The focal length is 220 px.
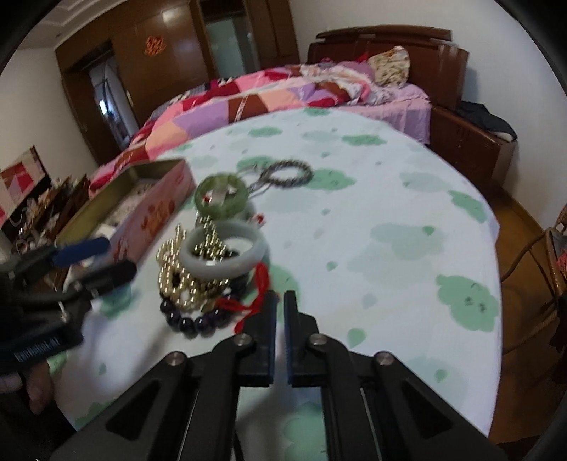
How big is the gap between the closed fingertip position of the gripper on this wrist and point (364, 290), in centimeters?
6.2

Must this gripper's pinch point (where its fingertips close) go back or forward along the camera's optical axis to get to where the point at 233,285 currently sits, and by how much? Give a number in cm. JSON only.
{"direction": "forward", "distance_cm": 3.1}

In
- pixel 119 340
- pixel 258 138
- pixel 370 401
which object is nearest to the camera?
pixel 370 401

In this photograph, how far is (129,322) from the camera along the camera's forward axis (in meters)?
0.15

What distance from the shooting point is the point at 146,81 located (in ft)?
6.59

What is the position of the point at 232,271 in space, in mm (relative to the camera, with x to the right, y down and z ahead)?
(-32, 21, 154)

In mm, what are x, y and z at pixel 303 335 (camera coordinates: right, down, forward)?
(11, 38, 82)

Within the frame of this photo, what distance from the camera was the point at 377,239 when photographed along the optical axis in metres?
0.17

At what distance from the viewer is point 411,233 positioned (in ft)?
0.53

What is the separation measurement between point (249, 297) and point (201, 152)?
1.082 ft

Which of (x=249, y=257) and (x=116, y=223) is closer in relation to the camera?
(x=249, y=257)

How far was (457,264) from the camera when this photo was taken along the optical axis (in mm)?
127

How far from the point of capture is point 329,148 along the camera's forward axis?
0.29 m

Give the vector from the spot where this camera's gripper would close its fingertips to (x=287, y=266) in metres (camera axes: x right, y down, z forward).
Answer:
(0.008, -0.017, 0.043)

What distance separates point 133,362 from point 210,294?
0.303ft

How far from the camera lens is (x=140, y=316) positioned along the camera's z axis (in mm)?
160

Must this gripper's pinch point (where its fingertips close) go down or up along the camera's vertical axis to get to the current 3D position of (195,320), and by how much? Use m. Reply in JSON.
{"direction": "down", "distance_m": 0.021}

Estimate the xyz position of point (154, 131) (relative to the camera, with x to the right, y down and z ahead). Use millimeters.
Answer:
(-584, -530, 816)

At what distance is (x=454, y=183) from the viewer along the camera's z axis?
188mm

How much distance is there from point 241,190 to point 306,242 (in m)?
0.09

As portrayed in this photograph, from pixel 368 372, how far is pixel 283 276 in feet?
0.36

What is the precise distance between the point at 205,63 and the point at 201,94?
2171 millimetres

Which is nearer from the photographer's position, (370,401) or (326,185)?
(370,401)

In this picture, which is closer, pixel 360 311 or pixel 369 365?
pixel 369 365

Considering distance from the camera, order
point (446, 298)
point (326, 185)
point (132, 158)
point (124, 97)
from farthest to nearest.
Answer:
point (124, 97), point (132, 158), point (326, 185), point (446, 298)

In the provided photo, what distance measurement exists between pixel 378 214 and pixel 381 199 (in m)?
0.03

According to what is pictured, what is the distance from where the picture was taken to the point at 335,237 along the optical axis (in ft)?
0.59
